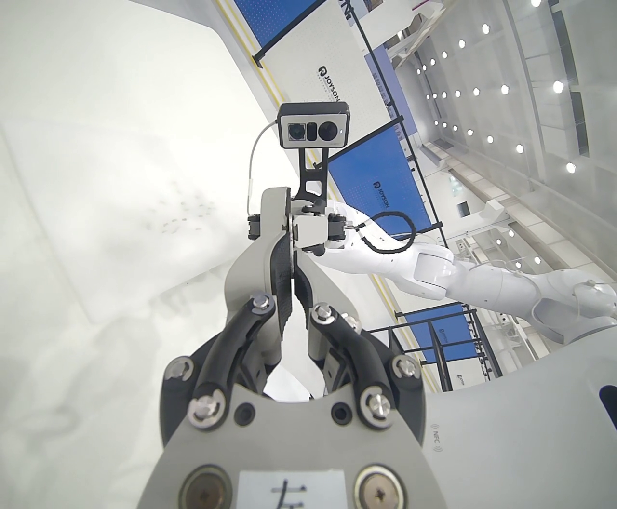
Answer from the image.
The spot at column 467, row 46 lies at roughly 17.5 feet from the camera.
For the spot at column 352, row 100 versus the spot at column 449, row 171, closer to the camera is the spot at column 352, row 100.
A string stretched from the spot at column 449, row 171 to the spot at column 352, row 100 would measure 19.3 feet.
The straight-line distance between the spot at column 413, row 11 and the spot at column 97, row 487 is 33.2 feet.
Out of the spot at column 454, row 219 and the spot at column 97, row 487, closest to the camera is the spot at column 97, row 487.
